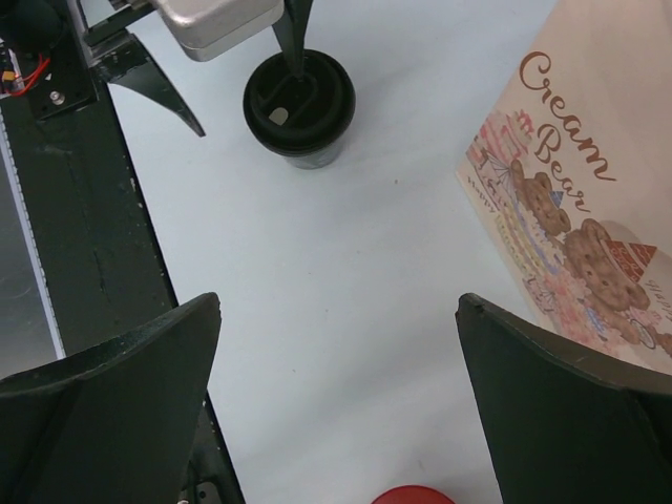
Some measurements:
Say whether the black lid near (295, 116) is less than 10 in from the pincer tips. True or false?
True
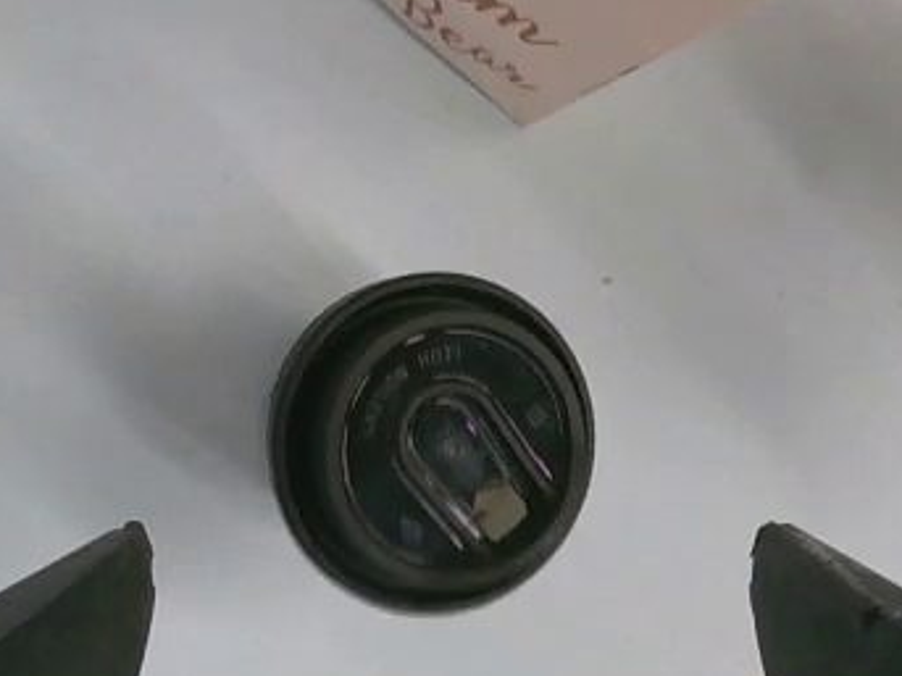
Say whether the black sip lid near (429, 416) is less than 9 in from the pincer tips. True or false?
True
